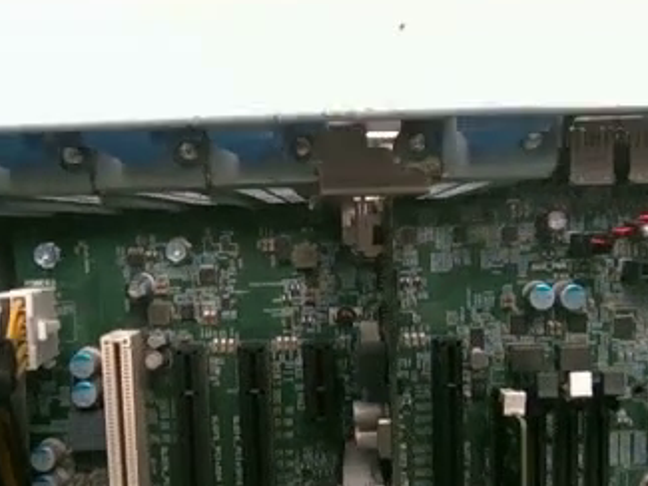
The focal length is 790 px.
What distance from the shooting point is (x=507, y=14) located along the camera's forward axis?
3.90 inches

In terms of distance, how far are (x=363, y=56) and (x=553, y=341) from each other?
6.81 inches

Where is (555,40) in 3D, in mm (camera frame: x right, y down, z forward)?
(29, -25, 99)

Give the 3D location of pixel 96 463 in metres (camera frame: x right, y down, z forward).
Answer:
(-0.074, 0.072, 0.253)

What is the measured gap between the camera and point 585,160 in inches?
9.11

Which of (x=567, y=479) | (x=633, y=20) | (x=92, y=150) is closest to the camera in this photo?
(x=633, y=20)

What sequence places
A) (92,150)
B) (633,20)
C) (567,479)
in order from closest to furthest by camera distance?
(633,20) < (92,150) < (567,479)

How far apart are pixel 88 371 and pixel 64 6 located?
0.165 m

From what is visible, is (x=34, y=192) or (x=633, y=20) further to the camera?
(x=34, y=192)

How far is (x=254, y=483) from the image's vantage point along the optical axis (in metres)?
0.251

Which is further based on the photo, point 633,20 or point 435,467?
point 435,467

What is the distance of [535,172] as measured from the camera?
14.3cm

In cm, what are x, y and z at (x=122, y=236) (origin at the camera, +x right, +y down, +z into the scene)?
(-6.3, -0.2, 25.2)

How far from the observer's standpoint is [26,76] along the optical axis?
0.101 metres

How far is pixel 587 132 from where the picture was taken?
9.02 inches

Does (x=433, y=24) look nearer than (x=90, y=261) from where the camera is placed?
Yes

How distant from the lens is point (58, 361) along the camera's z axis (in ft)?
0.831

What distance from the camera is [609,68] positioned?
99mm

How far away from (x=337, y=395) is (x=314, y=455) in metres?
0.021

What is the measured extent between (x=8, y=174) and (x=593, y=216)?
17.5 cm

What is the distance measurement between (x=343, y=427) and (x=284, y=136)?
13.6 cm

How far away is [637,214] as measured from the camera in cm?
24.5

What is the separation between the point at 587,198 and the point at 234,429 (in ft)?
0.441
